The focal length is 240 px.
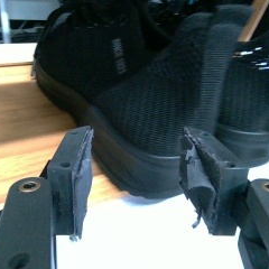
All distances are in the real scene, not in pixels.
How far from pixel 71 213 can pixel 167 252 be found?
0.12 meters

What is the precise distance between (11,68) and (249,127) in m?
0.26

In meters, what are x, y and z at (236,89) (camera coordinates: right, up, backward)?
(0.077, 0.035, -0.192)

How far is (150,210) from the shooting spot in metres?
0.19

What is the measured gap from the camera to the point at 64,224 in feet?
0.24

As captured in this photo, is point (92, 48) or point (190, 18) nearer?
point (190, 18)

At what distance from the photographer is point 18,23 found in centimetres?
146.8

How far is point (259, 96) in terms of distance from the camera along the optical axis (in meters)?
0.19

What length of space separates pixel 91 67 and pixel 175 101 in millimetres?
92

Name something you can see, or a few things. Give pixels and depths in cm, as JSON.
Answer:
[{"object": "shoes", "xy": [148, 94], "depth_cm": 15.4}]

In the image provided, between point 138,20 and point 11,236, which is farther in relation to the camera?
point 138,20

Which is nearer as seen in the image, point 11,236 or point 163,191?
point 11,236

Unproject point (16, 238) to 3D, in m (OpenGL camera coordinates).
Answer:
(-0.025, -0.022, -0.049)

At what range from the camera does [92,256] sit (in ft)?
0.50

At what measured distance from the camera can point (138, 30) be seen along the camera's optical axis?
0.19 m

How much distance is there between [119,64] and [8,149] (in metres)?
0.11

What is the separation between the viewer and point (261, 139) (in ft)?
0.66

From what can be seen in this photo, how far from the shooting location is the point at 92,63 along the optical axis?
20.5 centimetres
